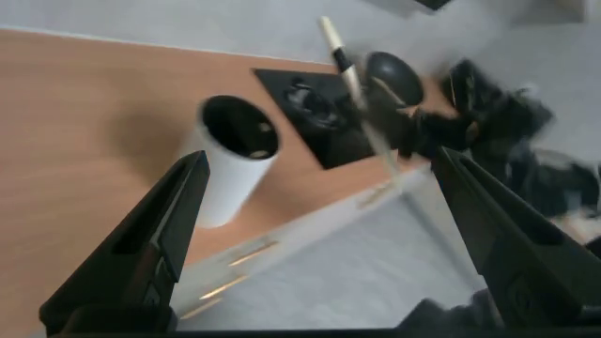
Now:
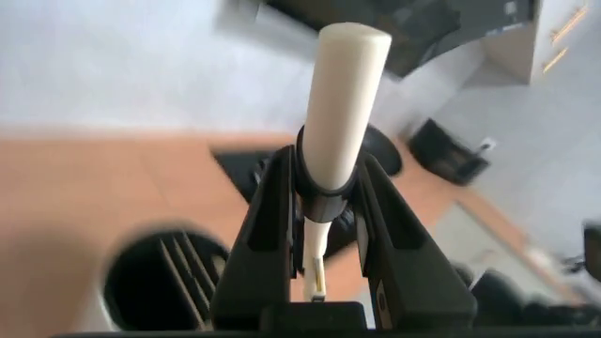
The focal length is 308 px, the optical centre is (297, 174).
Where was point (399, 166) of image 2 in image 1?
[421, 97]
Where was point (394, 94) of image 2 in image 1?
[428, 28]
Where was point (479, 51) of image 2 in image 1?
out of view
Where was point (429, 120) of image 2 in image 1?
[465, 59]
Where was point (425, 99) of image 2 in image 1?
[464, 37]
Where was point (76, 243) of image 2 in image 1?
[164, 121]
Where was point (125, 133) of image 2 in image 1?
[188, 50]
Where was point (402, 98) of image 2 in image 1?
[438, 33]
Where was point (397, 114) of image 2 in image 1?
[432, 50]
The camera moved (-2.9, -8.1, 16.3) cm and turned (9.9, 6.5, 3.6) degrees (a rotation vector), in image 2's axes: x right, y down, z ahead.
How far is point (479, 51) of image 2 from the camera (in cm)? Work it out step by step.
Match in image 1: out of view, so can't triangulate
Estimated depth ≈ 155.9 cm
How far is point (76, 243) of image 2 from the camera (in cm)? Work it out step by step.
Match in image 1: (164, 121)
Lens distortion: small
With the camera's turn undone = (164, 121) rotated by (-9.9, -6.5, -3.6) degrees = (121, 183)
Shift in y = 183 - 243 = -60 px
Pixels from centre = 183 - 174 = 9 px
Depth = (focal length * move down - pixels from centre * move ahead) / shift = (308 * (-8.1) - 9 * 16.3) / (-60) = (-2494.8 - 146.7) / (-60) = -2641.5 / (-60) = 44.0 cm
